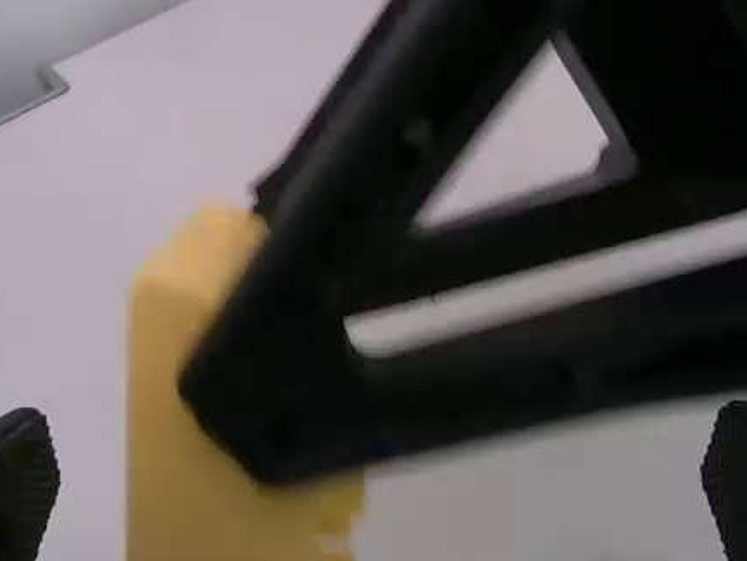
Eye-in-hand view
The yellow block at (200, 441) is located 0.037 m from the end effector's fingertips.
